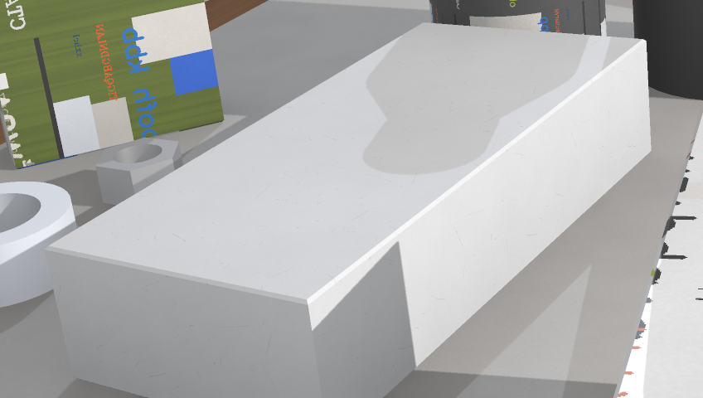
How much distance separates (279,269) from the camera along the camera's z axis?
34.0 cm

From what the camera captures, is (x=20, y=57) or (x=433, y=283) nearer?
(x=433, y=283)

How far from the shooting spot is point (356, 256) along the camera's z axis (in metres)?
0.341

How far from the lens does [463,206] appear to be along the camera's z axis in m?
0.375

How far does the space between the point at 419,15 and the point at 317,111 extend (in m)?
0.219

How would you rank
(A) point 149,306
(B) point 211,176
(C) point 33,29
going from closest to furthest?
(A) point 149,306, (B) point 211,176, (C) point 33,29

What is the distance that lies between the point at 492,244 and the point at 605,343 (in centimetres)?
4.3

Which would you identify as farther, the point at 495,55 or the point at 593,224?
the point at 495,55

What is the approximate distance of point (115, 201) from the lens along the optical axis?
19.12 inches

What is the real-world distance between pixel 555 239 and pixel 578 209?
16 millimetres

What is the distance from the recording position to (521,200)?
0.402m

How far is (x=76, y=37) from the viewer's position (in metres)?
0.518

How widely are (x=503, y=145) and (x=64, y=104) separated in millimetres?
196

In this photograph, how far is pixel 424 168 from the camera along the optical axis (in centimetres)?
38.4

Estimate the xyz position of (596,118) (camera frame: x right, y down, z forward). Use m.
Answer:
(0.072, -0.024, 0.434)

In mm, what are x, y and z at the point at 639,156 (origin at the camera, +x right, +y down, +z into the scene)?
(90, -13, 465)

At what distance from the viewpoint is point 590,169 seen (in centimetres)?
43.6
